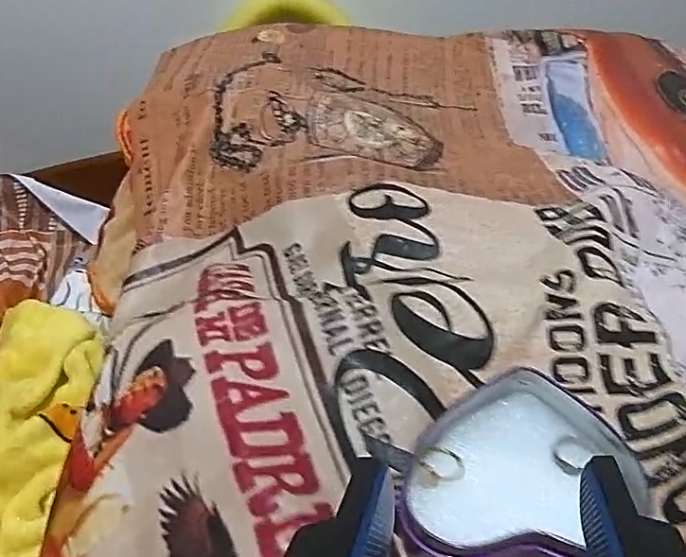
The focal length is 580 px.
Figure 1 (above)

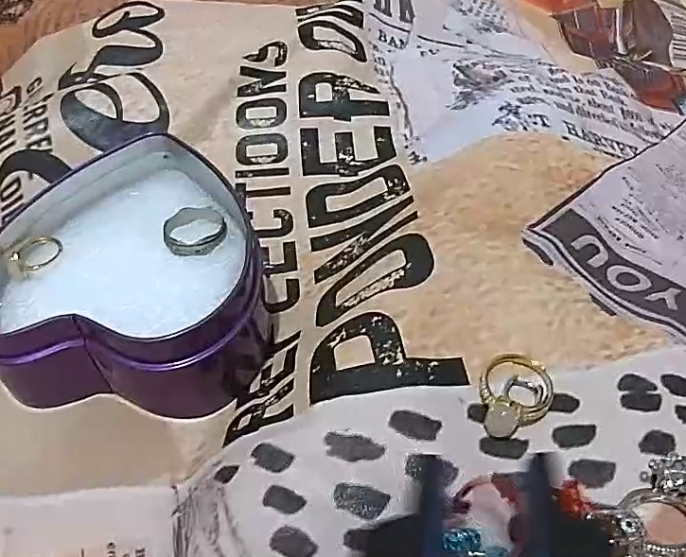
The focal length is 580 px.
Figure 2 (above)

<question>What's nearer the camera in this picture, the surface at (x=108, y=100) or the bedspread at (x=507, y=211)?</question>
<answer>That's the bedspread at (x=507, y=211).</answer>
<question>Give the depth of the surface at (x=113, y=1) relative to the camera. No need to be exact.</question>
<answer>I'd estimate 362 mm.</answer>
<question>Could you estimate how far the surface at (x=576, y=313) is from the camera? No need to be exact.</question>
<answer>The surface at (x=576, y=313) sits about 157 mm away.</answer>
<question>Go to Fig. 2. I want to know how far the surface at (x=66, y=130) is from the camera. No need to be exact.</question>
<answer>Close to 241 mm.</answer>
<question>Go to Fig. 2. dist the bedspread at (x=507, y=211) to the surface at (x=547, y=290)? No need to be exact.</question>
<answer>They're about 37 mm apart.</answer>
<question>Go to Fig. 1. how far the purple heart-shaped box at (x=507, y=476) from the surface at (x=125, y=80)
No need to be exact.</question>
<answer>My estimate is 1358 mm.</answer>
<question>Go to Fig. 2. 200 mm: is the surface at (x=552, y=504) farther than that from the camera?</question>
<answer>No.</answer>
